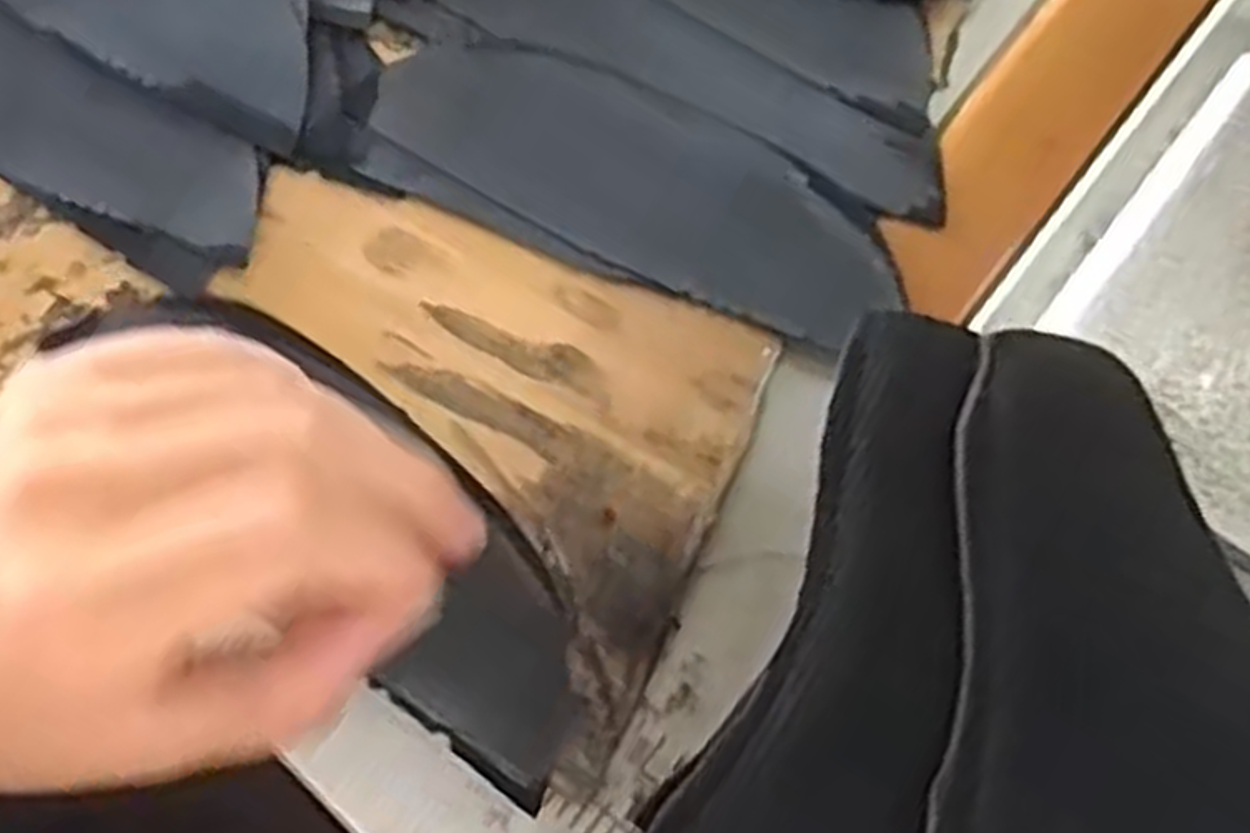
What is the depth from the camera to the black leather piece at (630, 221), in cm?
30.7
